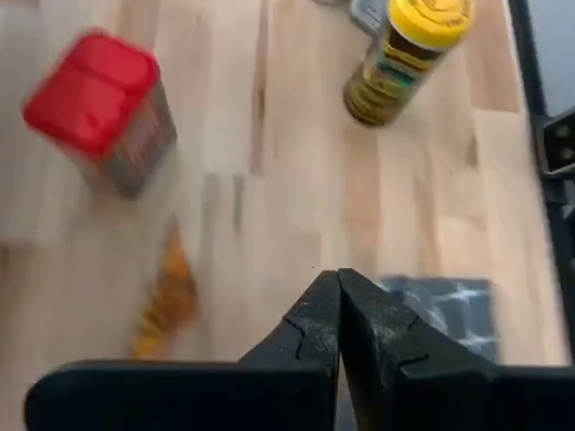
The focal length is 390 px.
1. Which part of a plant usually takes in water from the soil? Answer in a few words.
the roots
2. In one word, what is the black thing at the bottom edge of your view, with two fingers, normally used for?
Gripping
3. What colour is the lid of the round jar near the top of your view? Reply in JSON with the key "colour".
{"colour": "yellow"}
4. How far away does the orange packet at (164,301) sit from the point where this was shot, in cm?
25.2 centimeters.
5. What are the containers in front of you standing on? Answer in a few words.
a wooden table top
